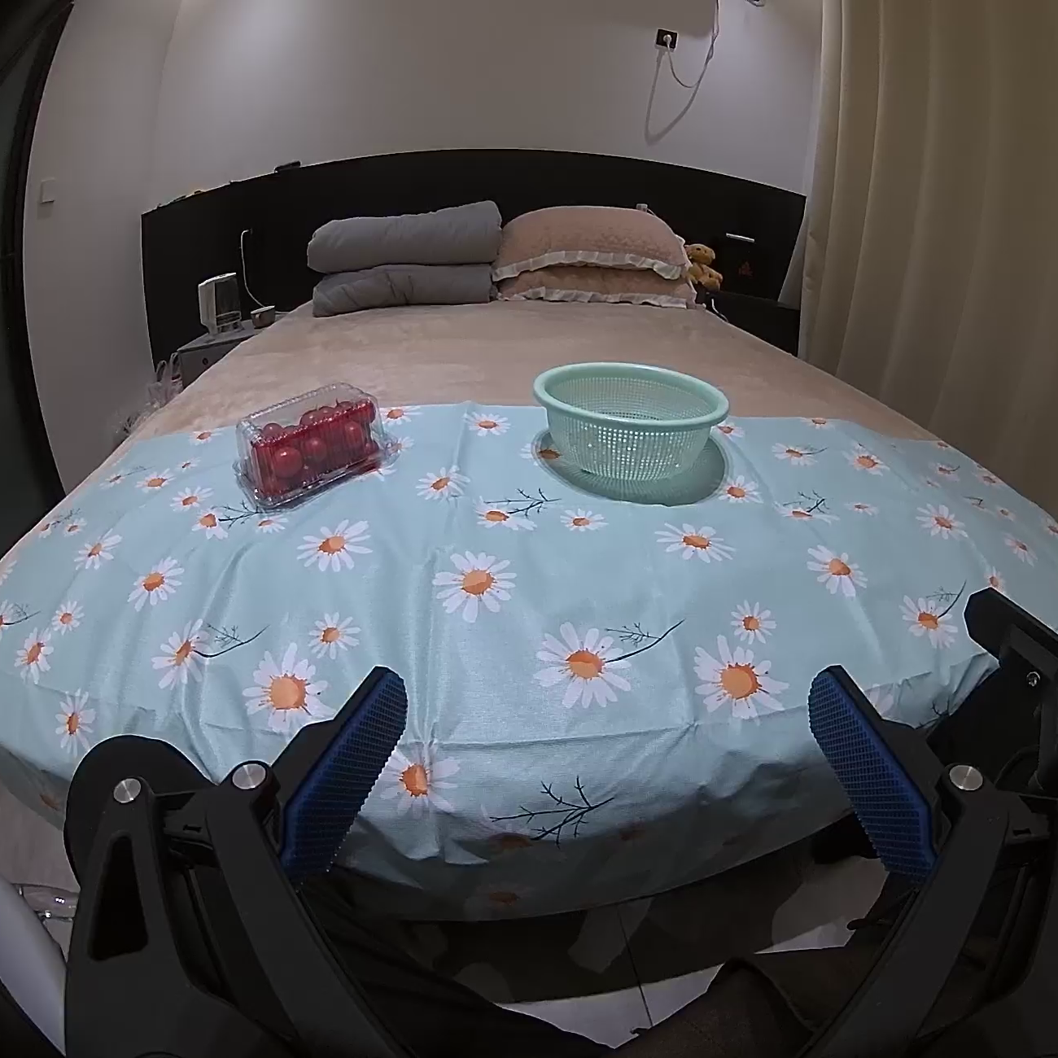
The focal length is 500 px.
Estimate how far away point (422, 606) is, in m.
0.330
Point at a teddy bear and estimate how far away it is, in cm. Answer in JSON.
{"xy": [712, 284], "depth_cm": 180.8}
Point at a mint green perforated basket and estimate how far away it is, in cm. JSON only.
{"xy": [671, 405], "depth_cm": 60.3}
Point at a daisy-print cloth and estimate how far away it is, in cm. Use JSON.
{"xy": [608, 670], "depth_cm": 31.1}
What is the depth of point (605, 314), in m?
1.321
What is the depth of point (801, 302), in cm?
178.5
